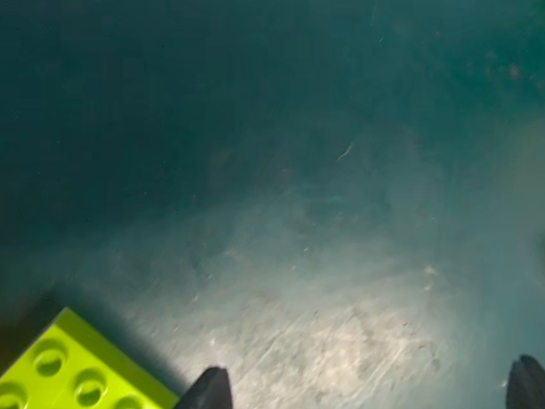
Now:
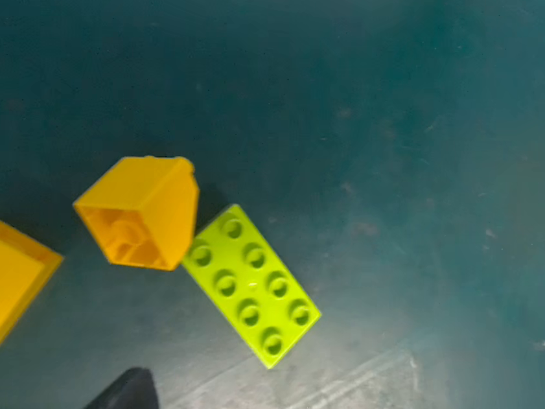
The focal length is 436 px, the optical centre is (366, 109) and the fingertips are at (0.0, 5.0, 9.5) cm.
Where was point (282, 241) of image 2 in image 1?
[145, 339]
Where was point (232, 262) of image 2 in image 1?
[59, 400]
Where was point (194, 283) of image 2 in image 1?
out of view
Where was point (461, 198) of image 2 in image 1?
[391, 234]
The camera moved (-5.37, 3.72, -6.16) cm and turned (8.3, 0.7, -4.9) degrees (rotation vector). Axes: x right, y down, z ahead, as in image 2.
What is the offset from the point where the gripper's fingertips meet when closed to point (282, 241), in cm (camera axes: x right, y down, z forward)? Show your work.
Same point in image 1: (145, 339)
Lens distortion: small
Corrected for the turn = (145, 339) rotated by (-8.3, -0.7, 4.9) degrees = (94, 406)
Shift in x = 94 - 282 = -188 px
Pixels from centre = 94 - 366 = -272 px
Depth = (focal length · move right - pixels from centre · move ahead) / shift = (436 · (-5.37) - (-272) · (-6.16)) / (-188) = (-2341.32 - 1675.52) / (-188) = -4016.84 / (-188) = 21.4 cm
Right of the camera ≈ -4.1 cm
Down from the camera ≈ 6.1 cm
Offset = (right, down, depth) - fingertips = (-4.1, 6.1, 21.4) - (0.0, 5.0, 9.5) = (-4.1, 1.1, 11.9) cm
Would closing now pinch that exact spot? no
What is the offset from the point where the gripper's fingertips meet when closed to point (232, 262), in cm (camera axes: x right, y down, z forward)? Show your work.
Same point in image 1: (59, 400)
Lens distortion: small
Corrected for the turn = (59, 400) rotated by (-8.3, -0.7, 4.9) degrees = (-15, 473)
Shift in x = -15 - 232 = -247 px
Pixels from centre = -15 - 366 = -381 px
Depth = (focal length · move right - pixels from centre · move ahead) / shift = (436 · (-5.37) - (-381) · (-6.16)) / (-247) = (-2341.32 - 2346.96) / (-247) = -4688.28 / (-247) = 19.0 cm
Right of the camera ≈ -5.8 cm
Down from the camera ≈ 6.2 cm
Offset = (right, down, depth) - fingertips = (-5.8, 6.2, 19.0) - (0.0, 5.0, 9.5) = (-5.8, 1.2, 9.5) cm
Would closing now pinch that exact spot? no
